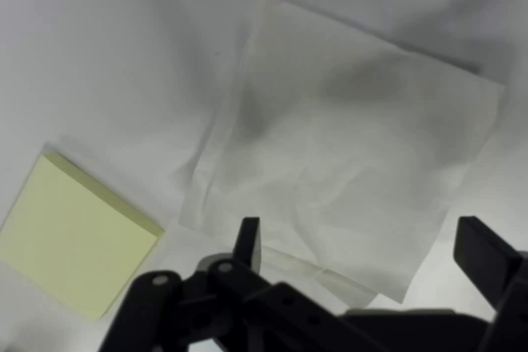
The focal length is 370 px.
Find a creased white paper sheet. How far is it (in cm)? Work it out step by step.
Pixel: (354, 123)
Endpoints: (222, 110), (449, 205)
Apparent size = √((449 − 222)² + (205 − 110)²) = 246 px
Real size ≈ 13.1 cm
Depth = focal length × real size ÷ apparent size = 370 × 13.1 ÷ 246 = 19.7 cm
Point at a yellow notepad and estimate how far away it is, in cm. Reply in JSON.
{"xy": [77, 239], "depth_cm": 21.7}
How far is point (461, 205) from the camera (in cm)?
19.5
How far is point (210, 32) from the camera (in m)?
0.181
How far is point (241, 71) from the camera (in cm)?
18.6
